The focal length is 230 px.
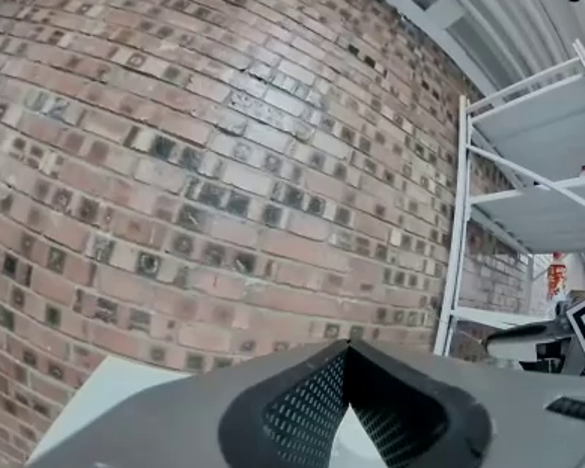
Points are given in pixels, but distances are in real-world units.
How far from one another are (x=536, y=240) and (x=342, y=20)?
1.405m

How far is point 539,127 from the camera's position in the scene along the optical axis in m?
0.553

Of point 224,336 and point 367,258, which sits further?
point 367,258

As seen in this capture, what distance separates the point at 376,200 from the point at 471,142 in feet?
2.336

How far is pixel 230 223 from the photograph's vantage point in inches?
20.70

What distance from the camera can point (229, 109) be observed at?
0.533 metres

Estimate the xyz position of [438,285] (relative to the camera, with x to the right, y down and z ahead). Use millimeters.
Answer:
(525, 200, 712)

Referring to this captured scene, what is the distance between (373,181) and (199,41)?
653mm

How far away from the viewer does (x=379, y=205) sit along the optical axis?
650 millimetres

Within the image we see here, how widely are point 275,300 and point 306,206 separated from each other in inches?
9.52

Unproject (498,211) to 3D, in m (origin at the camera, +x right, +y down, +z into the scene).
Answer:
(0.807, -0.081, 0.661)

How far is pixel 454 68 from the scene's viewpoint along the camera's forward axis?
87.7 cm

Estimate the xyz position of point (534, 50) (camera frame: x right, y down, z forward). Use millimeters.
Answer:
(1377, -1128, 605)

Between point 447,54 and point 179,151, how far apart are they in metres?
1.437

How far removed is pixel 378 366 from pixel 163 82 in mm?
690

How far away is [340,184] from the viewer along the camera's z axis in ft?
2.013

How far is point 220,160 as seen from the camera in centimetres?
52.5

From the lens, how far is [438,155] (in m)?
0.757

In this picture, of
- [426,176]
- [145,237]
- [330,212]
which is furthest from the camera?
[426,176]

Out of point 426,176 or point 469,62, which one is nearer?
point 426,176

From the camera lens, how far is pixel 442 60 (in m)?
0.842

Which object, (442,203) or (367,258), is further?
(442,203)

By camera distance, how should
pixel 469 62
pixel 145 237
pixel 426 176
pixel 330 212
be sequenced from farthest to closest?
pixel 469 62 → pixel 426 176 → pixel 330 212 → pixel 145 237
